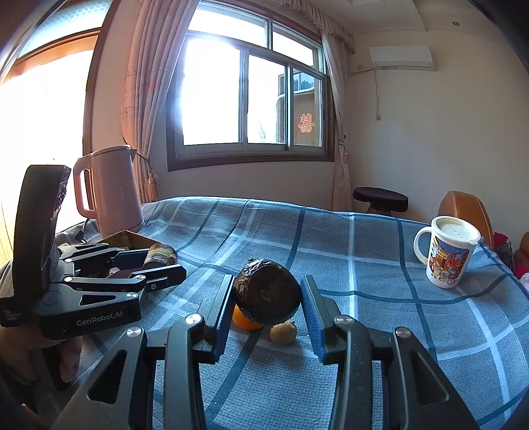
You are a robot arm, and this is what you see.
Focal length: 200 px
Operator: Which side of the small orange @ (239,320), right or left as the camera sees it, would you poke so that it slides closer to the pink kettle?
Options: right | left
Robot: right
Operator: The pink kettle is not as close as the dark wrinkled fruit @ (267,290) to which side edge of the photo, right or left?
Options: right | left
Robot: right
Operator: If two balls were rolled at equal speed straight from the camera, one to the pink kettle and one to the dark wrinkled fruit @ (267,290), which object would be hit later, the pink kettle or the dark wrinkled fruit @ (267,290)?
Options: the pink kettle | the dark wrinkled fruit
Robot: the pink kettle
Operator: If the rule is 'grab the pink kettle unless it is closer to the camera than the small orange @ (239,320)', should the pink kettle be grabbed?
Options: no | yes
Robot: yes
